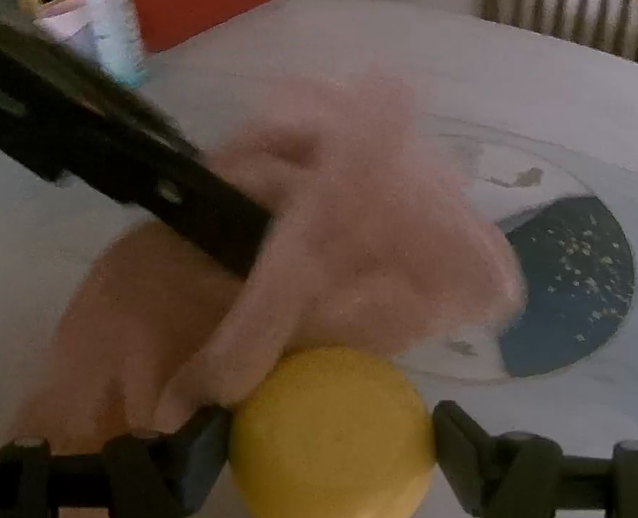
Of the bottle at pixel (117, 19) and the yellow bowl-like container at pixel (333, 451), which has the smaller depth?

the yellow bowl-like container

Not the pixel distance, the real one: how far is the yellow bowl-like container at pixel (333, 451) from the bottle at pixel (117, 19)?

21.9 inches

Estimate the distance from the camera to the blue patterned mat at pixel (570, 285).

12.6 inches

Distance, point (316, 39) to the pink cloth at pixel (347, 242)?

22.2 inches

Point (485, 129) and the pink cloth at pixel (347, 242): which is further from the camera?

point (485, 129)

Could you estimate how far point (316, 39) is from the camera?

25.2 inches

